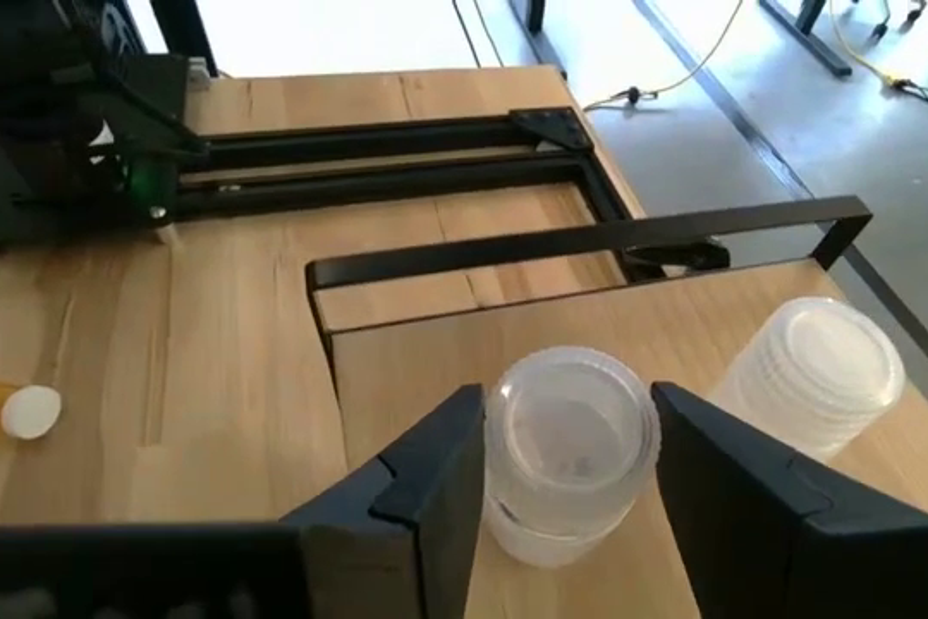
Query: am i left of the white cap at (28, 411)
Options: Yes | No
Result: No
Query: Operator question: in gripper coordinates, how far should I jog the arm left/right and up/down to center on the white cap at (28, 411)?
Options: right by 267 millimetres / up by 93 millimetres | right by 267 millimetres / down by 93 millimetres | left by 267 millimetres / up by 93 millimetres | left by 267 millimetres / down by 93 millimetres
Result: left by 267 millimetres / down by 93 millimetres
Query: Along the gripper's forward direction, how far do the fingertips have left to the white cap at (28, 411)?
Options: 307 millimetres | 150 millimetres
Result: 150 millimetres
